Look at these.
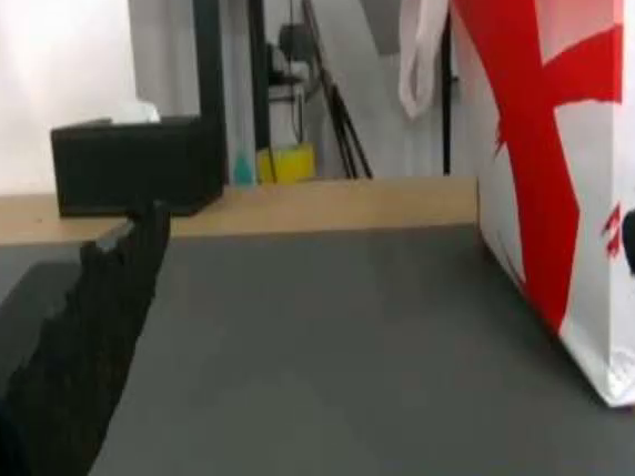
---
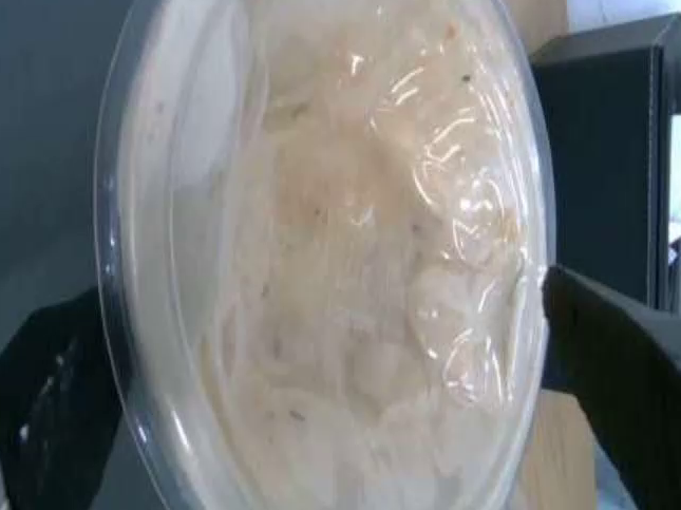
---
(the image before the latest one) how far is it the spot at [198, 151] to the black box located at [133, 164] ~8 centimetres
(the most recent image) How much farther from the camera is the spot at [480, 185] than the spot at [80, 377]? ~10 centimetres
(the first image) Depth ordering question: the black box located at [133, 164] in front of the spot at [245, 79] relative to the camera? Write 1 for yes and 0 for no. 1
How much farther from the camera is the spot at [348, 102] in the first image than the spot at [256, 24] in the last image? 278 centimetres
